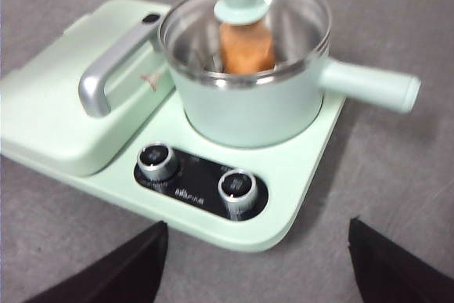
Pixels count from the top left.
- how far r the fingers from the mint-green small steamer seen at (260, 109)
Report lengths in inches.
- 7.6 in.
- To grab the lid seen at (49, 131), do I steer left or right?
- Left.
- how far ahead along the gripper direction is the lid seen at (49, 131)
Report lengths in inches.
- 8.6 in.
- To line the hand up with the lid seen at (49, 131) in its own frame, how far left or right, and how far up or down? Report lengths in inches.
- 7.8 in to the left; 1.5 in down.
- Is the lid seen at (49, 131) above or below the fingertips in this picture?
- Above.
